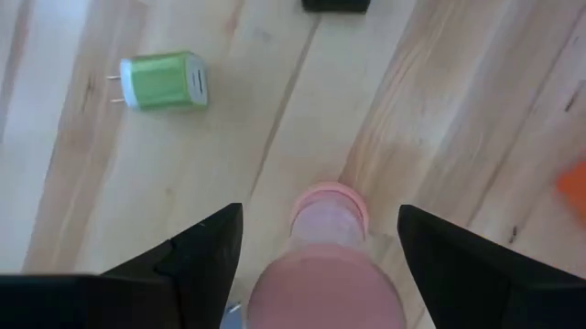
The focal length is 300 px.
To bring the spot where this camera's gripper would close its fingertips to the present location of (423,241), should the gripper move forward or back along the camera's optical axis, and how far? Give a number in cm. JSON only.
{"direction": "back", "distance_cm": 2.0}

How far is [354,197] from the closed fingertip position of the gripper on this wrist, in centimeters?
6.8

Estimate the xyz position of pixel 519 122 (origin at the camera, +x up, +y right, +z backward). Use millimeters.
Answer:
(23, 120, -157)

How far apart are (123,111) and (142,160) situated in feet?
0.11

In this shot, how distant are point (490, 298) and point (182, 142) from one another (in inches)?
6.56

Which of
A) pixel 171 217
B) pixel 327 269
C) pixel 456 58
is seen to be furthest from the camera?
pixel 171 217

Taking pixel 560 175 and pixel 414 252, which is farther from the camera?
pixel 560 175

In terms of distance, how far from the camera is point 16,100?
19.1 cm

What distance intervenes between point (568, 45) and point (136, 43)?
0.764 feet

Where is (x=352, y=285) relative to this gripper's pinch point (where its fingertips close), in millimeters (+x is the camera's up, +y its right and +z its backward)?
(-11, 4, 34)

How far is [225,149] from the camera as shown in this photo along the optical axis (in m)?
0.18

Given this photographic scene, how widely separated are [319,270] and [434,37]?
0.463 feet

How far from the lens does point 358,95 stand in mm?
165

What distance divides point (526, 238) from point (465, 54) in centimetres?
10.8

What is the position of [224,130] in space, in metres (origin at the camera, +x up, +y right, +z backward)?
(0.022, -0.041, -0.177)

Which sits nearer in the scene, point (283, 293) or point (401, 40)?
point (283, 293)

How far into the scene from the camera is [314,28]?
16.3cm

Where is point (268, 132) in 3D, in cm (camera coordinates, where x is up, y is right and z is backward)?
(2.0, -1.4, -17.4)

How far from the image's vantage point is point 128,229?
194 millimetres

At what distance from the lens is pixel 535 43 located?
0.15m

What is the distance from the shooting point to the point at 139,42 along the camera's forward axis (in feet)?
0.58

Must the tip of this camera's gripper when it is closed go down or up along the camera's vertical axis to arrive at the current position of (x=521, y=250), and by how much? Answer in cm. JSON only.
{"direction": "down", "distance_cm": 2.9}

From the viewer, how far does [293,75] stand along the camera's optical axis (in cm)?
16.8

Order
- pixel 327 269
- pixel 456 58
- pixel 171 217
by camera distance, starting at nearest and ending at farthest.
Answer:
pixel 327 269 → pixel 456 58 → pixel 171 217

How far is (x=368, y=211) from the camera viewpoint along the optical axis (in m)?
0.17

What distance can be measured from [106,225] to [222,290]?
15.1 cm

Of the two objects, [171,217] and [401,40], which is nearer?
[401,40]
